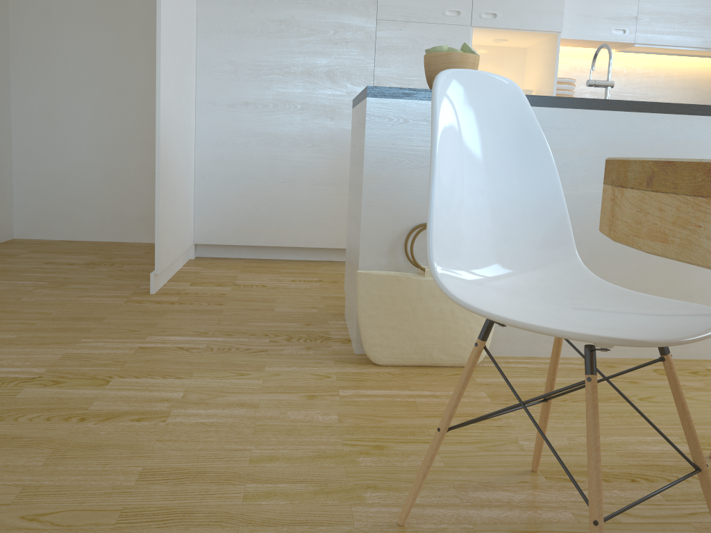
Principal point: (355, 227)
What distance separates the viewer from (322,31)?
3809 millimetres

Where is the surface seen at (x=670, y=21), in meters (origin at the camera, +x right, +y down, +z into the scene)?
(2.15, -1.41, 4.20)

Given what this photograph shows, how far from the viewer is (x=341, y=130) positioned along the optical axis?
3893mm

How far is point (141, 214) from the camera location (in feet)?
14.6

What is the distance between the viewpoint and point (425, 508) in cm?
127

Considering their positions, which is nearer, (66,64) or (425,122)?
(425,122)

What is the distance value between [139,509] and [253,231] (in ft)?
9.09

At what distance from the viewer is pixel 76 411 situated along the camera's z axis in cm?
164

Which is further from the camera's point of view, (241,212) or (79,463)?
(241,212)

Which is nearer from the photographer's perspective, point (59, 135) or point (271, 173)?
point (271, 173)

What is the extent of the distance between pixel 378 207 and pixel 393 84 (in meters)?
1.93

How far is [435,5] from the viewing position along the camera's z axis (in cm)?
385

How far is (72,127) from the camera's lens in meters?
4.32

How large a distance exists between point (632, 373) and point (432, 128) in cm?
147

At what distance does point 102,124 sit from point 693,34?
13.6 feet

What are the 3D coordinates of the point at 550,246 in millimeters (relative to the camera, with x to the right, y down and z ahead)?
(416, 39, 1311)

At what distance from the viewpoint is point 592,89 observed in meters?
4.61

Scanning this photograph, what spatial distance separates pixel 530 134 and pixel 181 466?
1.07 metres

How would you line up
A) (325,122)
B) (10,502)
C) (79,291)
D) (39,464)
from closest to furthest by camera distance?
(10,502) < (39,464) < (79,291) < (325,122)

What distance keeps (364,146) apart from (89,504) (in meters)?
1.35

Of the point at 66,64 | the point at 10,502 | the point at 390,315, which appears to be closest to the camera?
the point at 10,502

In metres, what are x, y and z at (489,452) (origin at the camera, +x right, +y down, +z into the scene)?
(0.33, 0.56, 1.52)

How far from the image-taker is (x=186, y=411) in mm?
1676
